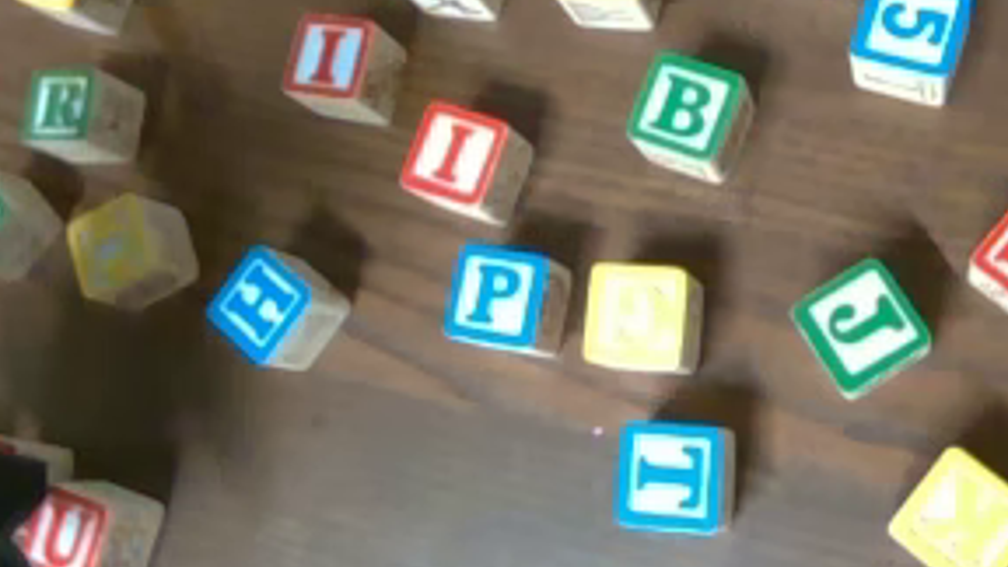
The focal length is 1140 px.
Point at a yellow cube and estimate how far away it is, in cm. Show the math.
Position in the image: (967, 519)
Edge pixels: (932, 566), (1000, 477)
Size in the image = sqrt((1000 - 932)**2 + (566 - 477)**2) = 112 px
Actual size ~ 3.0 cm
Distance = focal length * actual size / size in the image = 1140 * 3.0 / 112 = 30.5 cm
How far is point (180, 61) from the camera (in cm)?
45.1
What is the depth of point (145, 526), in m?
0.401
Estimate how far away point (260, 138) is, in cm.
43.2
